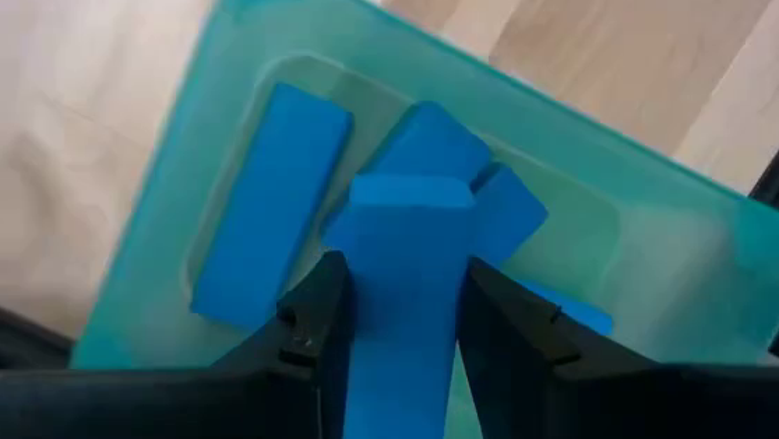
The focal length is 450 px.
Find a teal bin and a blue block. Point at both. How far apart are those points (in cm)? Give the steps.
Teal bin: at (654, 243), depth ≈ 20.0 cm
Blue block: at (281, 181), depth ≈ 16.2 cm
Offset in the image plane ≈ 16.2 cm
Depth offset = 20.0 - 16.2 = 3.8 cm
Total distance = √(offset in the image plane² + depth offset²) = √(16.2² + 3.8²) = 16.6 cm
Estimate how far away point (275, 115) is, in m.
0.16
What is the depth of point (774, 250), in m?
0.21
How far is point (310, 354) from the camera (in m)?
0.06
